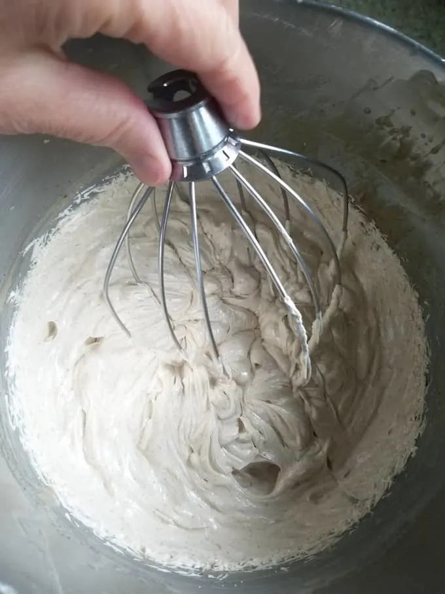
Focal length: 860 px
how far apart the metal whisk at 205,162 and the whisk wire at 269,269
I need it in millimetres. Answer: roughly 53mm
